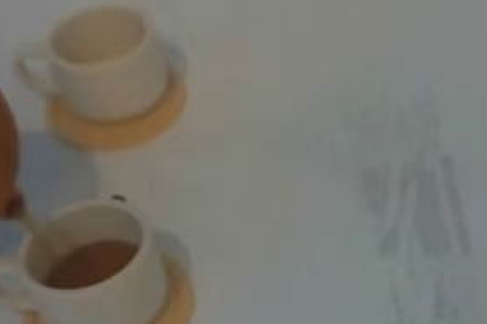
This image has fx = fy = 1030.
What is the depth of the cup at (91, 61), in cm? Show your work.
Physical size ≈ 5.4 cm
Opposite edges: (68, 19), (122, 119)
Size in the image = √((122 − 68)² + (119 − 19)²) = 114 px
Depth = focal length × physical size / size in the image = 1030 × 5.4 / 114 = 48.8 cm
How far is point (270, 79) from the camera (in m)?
0.541
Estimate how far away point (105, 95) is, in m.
0.502
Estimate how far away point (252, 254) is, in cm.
45.9
